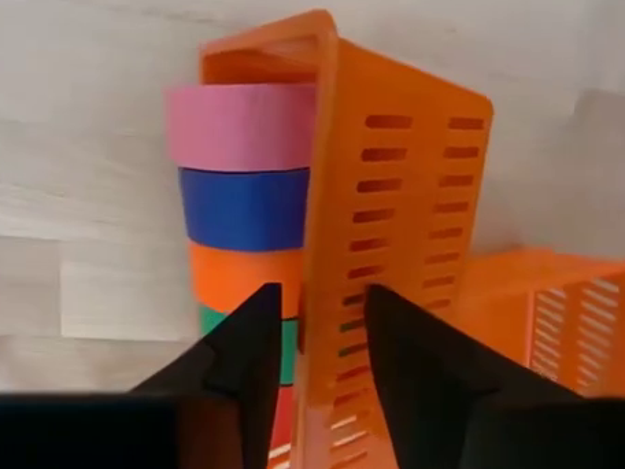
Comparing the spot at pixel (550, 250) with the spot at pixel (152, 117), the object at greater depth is the spot at pixel (550, 250).
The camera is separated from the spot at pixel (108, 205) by 18.1 cm.
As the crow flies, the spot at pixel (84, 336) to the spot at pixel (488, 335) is 20.0 cm.
